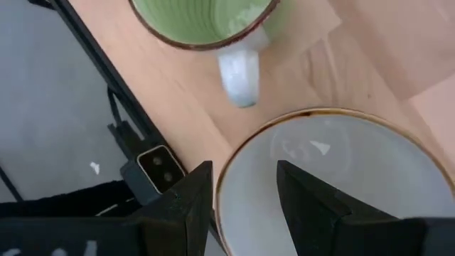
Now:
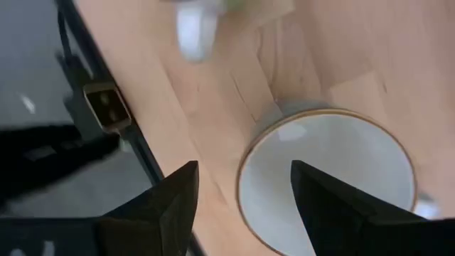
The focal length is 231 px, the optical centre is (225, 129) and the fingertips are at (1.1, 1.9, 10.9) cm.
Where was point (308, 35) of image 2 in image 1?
[365, 45]
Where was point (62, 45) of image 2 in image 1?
[113, 116]
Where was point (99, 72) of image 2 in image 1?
[147, 132]
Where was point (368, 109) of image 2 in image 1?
out of view
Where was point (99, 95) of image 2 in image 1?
[151, 158]
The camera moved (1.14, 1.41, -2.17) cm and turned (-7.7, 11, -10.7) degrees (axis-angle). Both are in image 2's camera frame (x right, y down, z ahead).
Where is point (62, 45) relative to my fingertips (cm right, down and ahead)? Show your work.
Match in image 1: (113, 116)
Lens distortion: small
With the camera's turn undone = (113, 116) rotated by (7.7, -11, 10.7) degrees = (57, 52)
Parallax in y = 52 - 45 = 7 px, too small to triangulate
Estimated depth ≈ 22.7 cm
Right of the camera ≈ -16.2 cm
Down from the camera ≈ -8.4 cm
From the fingertips = (right, down, depth) - fingertips = (-16.2, -8.4, 22.7) - (1.1, 1.9, 10.9) = (-17.3, -10.3, 11.8) cm
Between the fingers? no
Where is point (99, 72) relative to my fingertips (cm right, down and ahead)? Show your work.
Match in image 1: (147, 132)
Lens distortion: small
With the camera's turn undone = (147, 132) rotated by (7.7, -11, 10.7) degrees = (96, 79)
Parallax in y = 79 - 72 = 7 px, too small to triangulate
Estimated depth ≈ 24.3 cm
Right of the camera ≈ -13.4 cm
Down from the camera ≈ -6.1 cm
From the fingertips = (right, down, depth) - fingertips = (-13.4, -6.1, 24.3) - (1.1, 1.9, 10.9) = (-14.5, -8.0, 13.4) cm
Between the fingers? no
